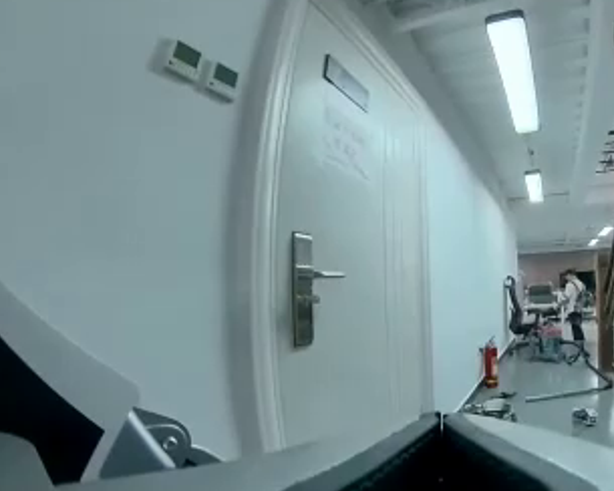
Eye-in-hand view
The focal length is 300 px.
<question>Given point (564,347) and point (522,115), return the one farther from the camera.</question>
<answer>point (564,347)</answer>
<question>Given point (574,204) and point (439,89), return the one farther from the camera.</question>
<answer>point (574,204)</answer>
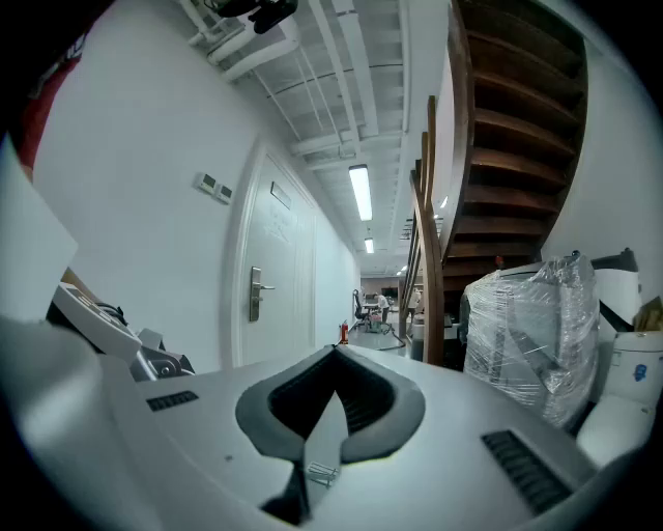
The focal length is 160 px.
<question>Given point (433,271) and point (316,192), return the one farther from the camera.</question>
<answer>point (316,192)</answer>
